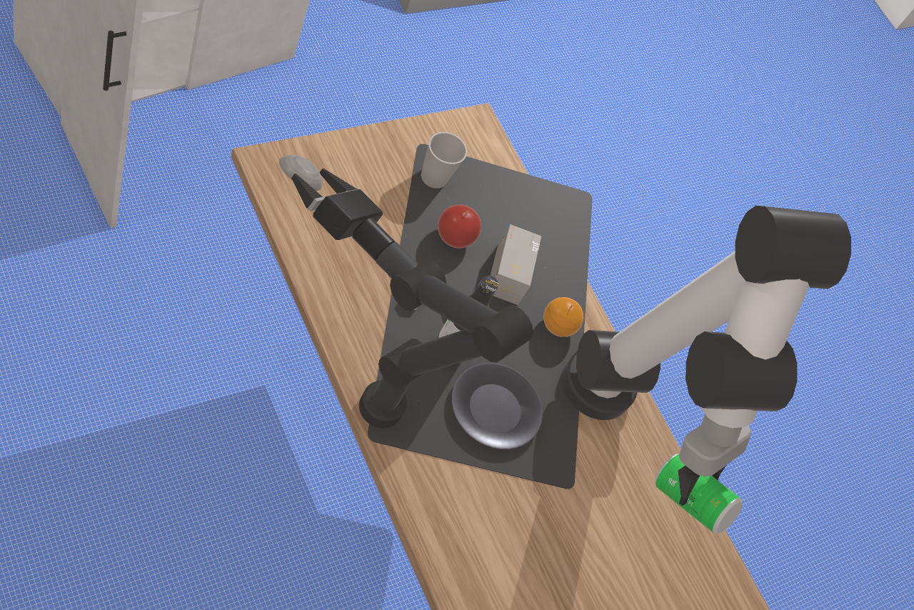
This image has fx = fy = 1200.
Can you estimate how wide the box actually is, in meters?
0.07 m.
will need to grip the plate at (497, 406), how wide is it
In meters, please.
0.17 m.
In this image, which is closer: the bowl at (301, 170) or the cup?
The bowl.
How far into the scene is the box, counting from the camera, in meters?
2.20 m.
